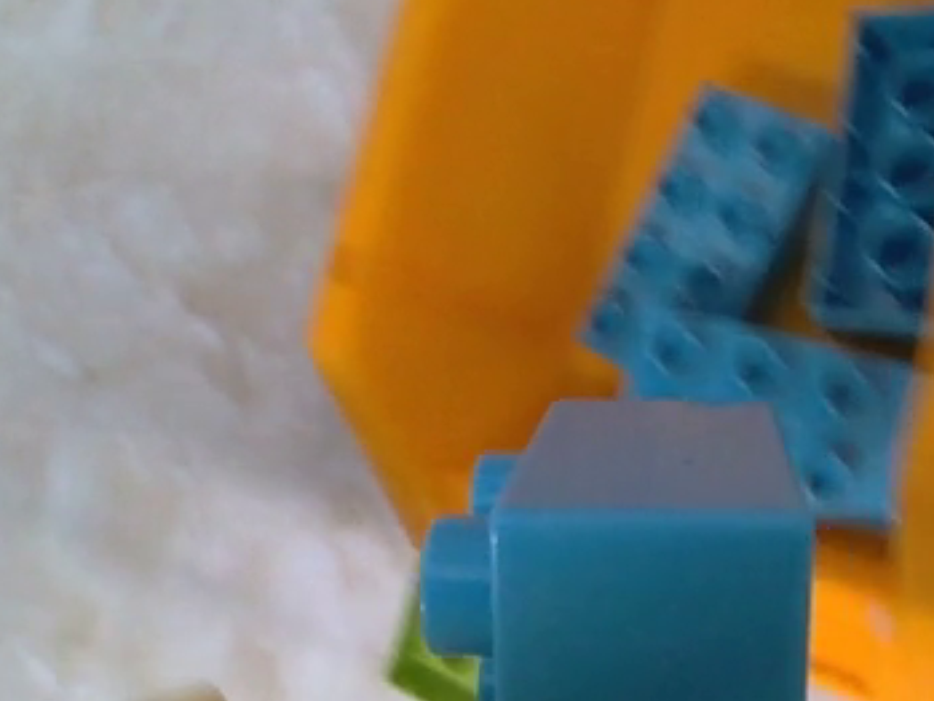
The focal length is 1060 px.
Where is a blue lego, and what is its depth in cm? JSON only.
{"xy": [884, 202], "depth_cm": 20.3}
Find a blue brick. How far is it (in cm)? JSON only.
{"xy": [729, 207], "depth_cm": 21.9}
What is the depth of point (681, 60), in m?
0.253
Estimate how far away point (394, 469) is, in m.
0.214
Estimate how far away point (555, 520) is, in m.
0.062
